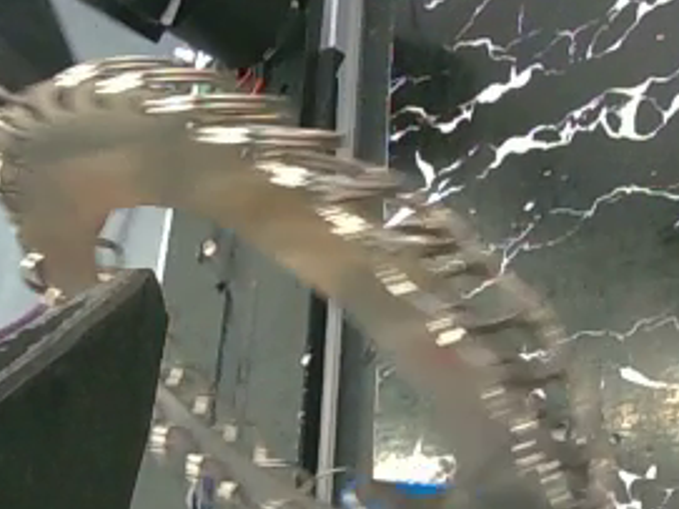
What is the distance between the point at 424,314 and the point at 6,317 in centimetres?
59.9

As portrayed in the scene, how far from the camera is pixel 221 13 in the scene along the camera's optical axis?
521 mm

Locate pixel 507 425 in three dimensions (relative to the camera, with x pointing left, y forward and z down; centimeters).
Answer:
(-2.6, 15.0, 2.6)

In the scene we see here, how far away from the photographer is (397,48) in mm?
496

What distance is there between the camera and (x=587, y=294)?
1.187ft

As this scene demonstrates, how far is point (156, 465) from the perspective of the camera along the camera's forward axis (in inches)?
20.05

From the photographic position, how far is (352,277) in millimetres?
156

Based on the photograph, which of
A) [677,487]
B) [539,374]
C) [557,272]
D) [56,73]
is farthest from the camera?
[557,272]

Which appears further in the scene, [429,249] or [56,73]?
[56,73]

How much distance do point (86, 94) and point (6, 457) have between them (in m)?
0.09

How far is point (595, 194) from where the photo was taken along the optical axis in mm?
374

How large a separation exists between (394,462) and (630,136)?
16.1cm

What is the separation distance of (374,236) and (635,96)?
0.848ft

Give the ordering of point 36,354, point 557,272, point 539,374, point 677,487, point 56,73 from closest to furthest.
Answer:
point 36,354 < point 539,374 < point 56,73 < point 677,487 < point 557,272

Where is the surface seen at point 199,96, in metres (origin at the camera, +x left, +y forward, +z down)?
(0.022, 0.160, -0.026)

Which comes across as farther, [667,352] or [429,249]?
[667,352]

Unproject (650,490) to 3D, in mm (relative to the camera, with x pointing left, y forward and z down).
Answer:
(-102, 320, 77)

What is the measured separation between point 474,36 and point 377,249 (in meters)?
0.33

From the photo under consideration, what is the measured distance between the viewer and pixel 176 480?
493mm

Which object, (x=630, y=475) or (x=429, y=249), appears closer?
(x=429, y=249)

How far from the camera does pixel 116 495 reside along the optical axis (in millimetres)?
133

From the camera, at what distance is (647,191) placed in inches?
14.06
